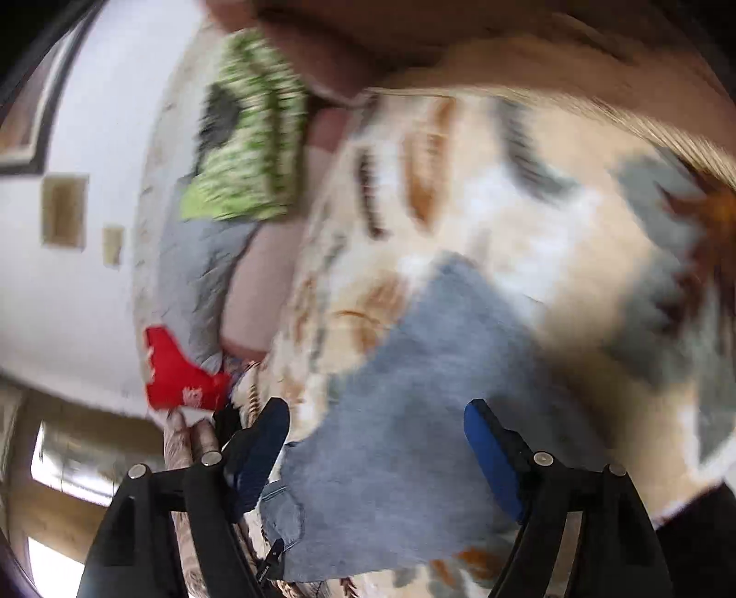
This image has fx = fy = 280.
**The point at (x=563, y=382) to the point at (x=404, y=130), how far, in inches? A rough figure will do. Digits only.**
13

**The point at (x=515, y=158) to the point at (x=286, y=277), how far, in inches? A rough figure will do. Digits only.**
24

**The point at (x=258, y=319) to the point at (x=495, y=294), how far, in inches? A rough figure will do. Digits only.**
28

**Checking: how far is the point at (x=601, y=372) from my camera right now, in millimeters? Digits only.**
92

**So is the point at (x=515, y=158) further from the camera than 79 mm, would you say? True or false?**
True.

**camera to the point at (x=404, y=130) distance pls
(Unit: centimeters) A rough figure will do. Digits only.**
29

